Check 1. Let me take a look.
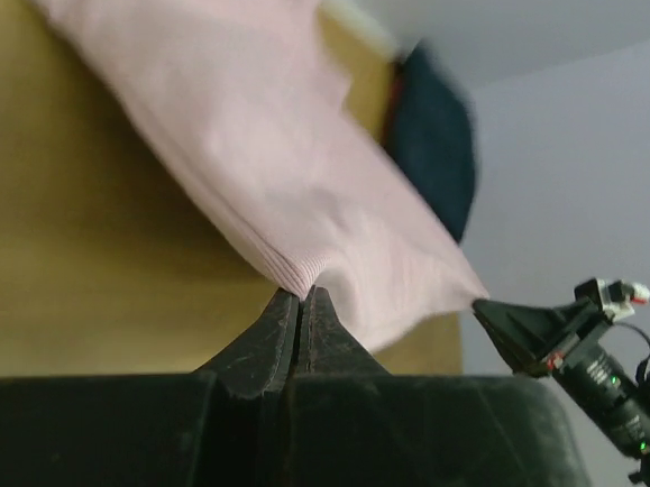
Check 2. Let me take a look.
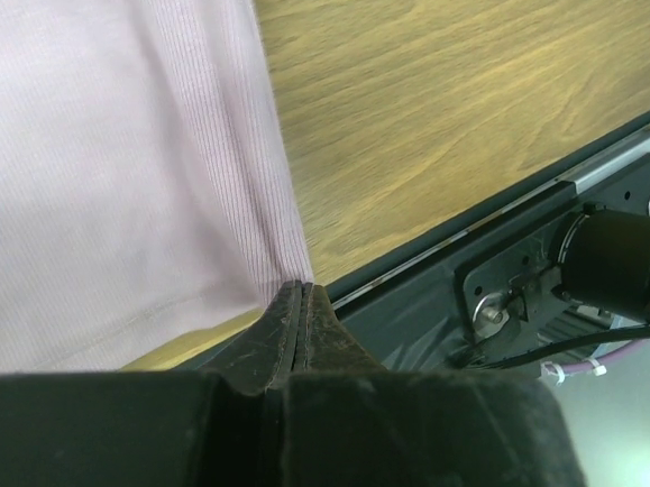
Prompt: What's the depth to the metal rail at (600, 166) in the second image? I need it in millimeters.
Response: 295

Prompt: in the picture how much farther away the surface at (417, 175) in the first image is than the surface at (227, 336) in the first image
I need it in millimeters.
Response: 249

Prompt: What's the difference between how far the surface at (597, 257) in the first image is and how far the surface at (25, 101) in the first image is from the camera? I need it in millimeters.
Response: 490

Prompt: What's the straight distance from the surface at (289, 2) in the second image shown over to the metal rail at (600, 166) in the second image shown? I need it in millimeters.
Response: 236

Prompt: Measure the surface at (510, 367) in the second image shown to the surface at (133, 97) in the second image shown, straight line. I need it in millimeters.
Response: 263

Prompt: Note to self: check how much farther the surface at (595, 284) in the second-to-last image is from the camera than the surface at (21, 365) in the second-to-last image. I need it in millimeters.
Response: 245

